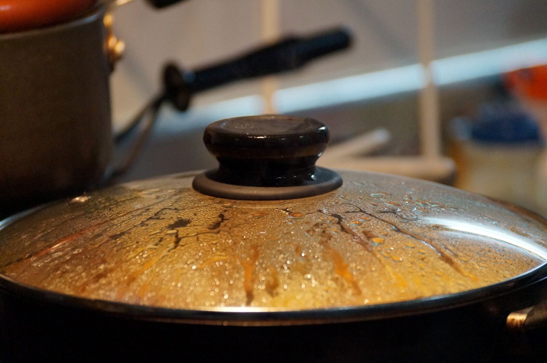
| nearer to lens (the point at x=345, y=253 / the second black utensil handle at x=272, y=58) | point at x=345, y=253 |
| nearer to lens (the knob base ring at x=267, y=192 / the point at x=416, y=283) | point at x=416, y=283 |
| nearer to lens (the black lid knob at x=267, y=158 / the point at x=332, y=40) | black lid knob at x=267, y=158 |
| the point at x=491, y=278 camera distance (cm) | 32 |
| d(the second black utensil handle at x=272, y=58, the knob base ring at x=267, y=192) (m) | 0.25 |
